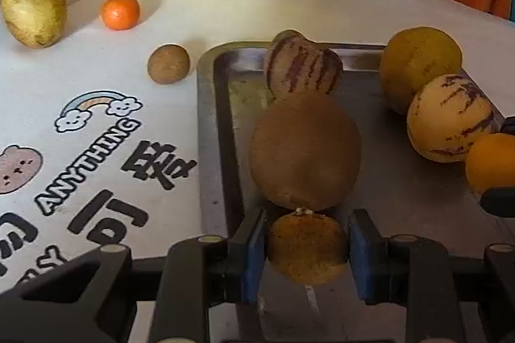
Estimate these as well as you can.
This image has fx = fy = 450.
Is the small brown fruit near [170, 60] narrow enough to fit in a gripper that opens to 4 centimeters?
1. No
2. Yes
2
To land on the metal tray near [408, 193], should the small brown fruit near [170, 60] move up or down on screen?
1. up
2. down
2
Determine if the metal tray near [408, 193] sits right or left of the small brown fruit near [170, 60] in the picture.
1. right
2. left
1
